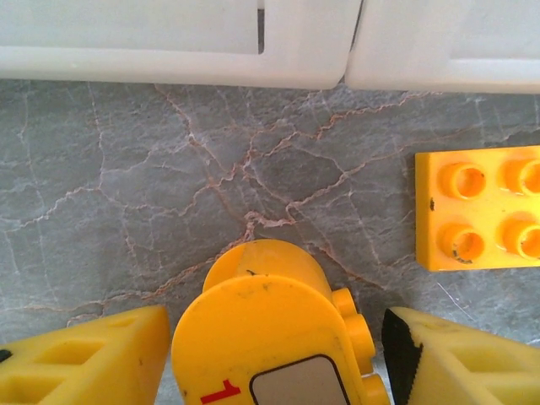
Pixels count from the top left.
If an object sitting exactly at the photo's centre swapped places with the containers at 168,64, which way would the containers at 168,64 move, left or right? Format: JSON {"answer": "right"}
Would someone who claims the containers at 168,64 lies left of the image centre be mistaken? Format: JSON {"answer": "no"}
